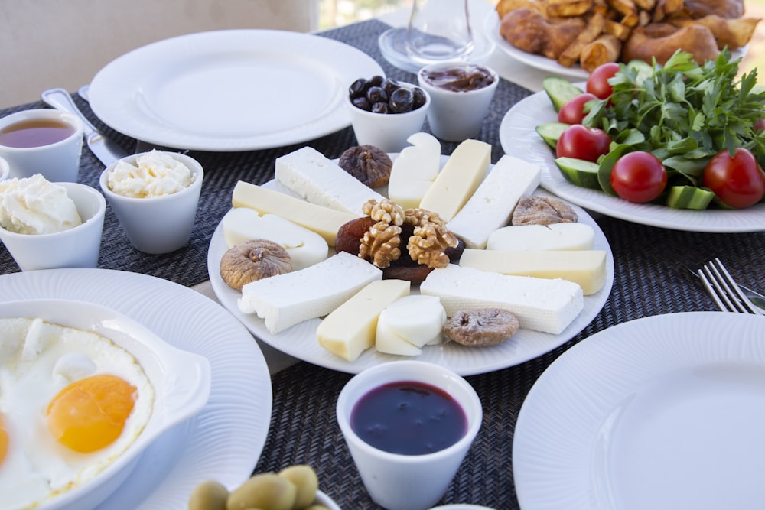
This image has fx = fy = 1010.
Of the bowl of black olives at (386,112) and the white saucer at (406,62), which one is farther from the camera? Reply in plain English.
Of the white saucer at (406,62) and the bowl of black olives at (386,112), the camera is farther from the white saucer.
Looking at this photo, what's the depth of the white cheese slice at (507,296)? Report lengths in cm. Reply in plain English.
The depth of the white cheese slice at (507,296) is 65.9 cm.
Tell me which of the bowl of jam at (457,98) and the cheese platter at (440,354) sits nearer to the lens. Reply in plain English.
Between the cheese platter at (440,354) and the bowl of jam at (457,98), the nearer to the camera turns out to be the cheese platter.
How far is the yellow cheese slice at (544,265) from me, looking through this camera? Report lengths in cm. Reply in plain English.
From the viewpoint of this photo, the yellow cheese slice at (544,265) is 68.4 cm away.
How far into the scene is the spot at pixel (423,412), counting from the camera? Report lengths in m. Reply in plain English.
The distance from the camera to the spot at pixel (423,412) is 0.567 m.
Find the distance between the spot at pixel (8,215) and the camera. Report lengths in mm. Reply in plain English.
The estimated depth of the spot at pixel (8,215) from the camera is 679 mm.
